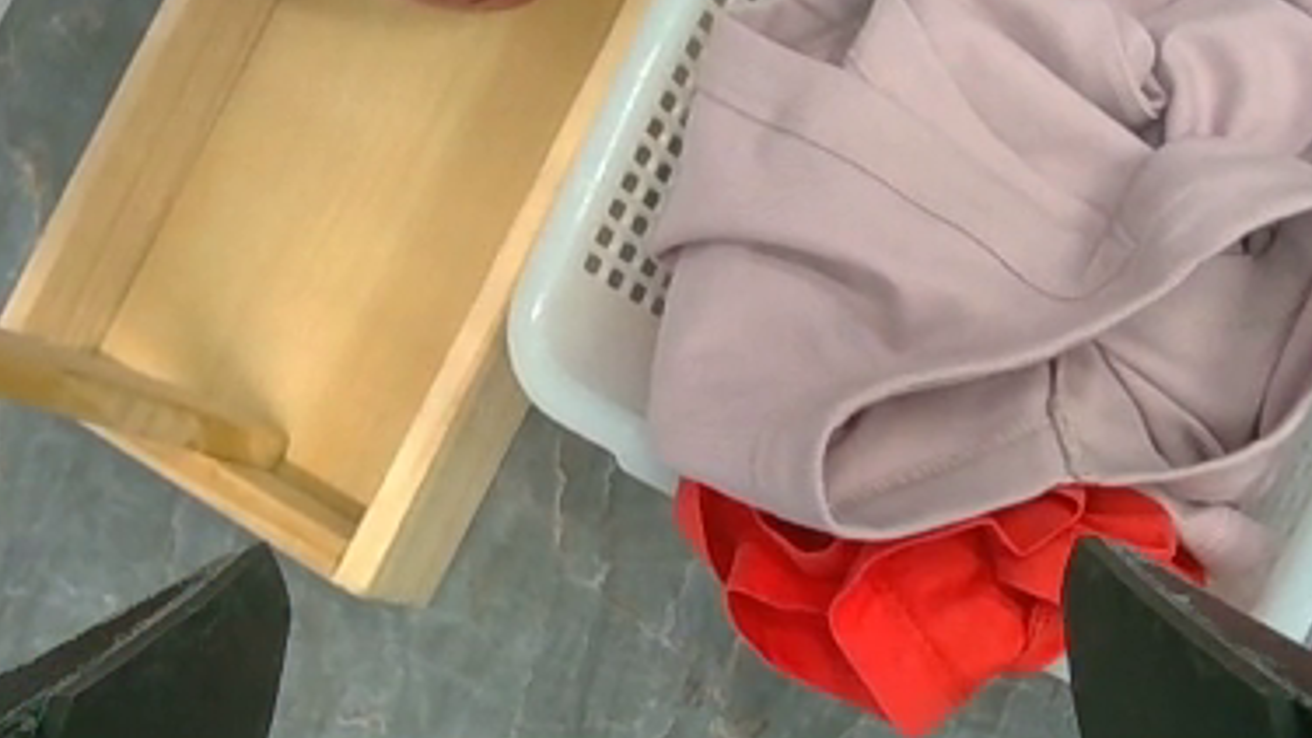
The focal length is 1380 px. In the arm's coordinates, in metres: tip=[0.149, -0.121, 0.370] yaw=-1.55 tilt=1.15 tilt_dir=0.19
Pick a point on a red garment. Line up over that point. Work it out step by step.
Red garment: pixel (900, 627)
Spot straight below the gripper: (998, 667)
Error right in the picture ≈ -0.024 m
Error up in the picture ≈ 0.010 m
Picture right, in the arm's axes = (cos(yaw), sin(yaw)) = (cos(-1.55), sin(-1.55)) = (0.021, -1.000)
Picture up, in the arm's axes = (-sin(yaw), cos(yaw)) = (1.000, 0.021)
Move = error right × picture right + error up × picture up = -0.024 × (0.021, -1.000) + 0.010 × (1.000, 0.021) = (0.009, 0.024) m
Goal = tip + move = (0.149, -0.121) + (0.009, 0.024) = (0.158, -0.097) m
Length of the move = √(0.009² + 0.024²) = 0.026 m
Lined up already (within 0.02 m)? 0.026 ≥ 0.02, so no
